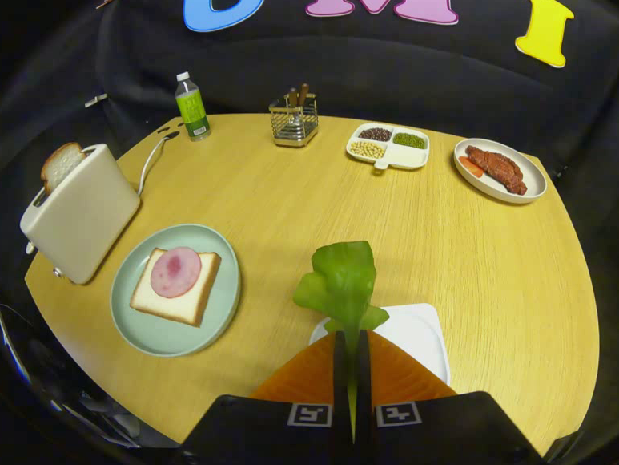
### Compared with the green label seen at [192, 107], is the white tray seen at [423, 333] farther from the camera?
No.

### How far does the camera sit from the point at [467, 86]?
45.5 centimetres.

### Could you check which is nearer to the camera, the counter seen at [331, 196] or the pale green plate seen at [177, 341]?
The pale green plate.

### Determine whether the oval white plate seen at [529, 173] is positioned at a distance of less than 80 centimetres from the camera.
Yes.

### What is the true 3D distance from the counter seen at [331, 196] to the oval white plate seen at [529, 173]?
40.7 centimetres.

